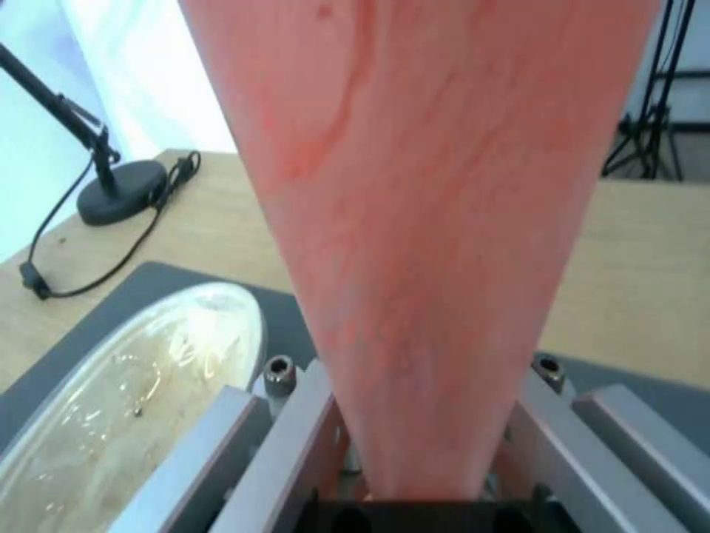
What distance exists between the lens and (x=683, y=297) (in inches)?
12.60

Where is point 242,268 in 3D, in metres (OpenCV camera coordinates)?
(-0.141, 0.001, 0.450)

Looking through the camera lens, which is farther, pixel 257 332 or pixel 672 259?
pixel 672 259

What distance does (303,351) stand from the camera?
343 millimetres

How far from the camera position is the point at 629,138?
77.74 inches

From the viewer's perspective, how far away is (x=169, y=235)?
53.7cm

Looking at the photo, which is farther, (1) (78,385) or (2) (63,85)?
(2) (63,85)

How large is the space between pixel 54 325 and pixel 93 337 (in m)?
0.078

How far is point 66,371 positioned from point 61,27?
2.135 ft

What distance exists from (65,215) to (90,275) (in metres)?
0.451

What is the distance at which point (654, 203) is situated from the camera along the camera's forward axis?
1.350ft

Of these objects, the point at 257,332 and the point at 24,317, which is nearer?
the point at 257,332

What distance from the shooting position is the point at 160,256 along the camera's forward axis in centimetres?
50.1

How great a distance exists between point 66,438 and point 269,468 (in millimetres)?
269

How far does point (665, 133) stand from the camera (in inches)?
81.80

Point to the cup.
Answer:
[421, 223]

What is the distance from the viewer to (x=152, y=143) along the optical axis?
0.819m

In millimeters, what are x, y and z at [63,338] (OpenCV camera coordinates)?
(-342, 62, 418)
